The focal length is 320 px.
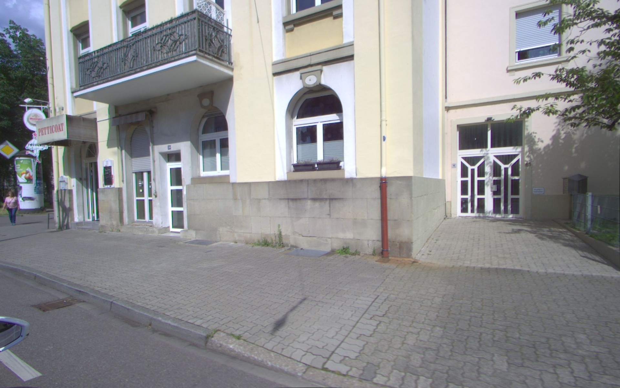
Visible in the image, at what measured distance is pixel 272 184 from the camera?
7611 millimetres

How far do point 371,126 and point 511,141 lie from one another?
6813 mm

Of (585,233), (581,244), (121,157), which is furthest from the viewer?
(121,157)

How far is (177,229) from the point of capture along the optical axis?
1003 centimetres

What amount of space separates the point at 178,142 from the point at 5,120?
22.7 meters

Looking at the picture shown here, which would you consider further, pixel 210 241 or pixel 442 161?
pixel 442 161

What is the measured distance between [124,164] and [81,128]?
1.91 m

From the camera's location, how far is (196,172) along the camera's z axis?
9344 mm

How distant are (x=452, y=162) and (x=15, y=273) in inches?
485

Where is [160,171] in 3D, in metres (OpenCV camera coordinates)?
(-4.68, -0.85, 9.91)

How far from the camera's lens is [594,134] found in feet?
30.7

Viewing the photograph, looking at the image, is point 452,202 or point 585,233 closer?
point 585,233

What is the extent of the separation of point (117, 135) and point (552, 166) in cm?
1420

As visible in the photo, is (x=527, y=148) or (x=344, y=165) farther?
(x=527, y=148)

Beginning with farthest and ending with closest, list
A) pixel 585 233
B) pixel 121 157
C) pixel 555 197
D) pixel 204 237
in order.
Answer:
1. pixel 121 157
2. pixel 555 197
3. pixel 204 237
4. pixel 585 233

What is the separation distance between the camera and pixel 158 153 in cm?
991

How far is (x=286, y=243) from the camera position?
7.51 metres

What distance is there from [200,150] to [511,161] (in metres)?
9.94

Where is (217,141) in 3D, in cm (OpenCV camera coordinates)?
(-269, -162, 914)

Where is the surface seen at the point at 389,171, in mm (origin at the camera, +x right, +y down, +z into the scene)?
(1582, -537, 6334)

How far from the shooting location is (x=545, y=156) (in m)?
9.96

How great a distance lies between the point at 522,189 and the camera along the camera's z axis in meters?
10.4

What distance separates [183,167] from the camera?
9.38 m
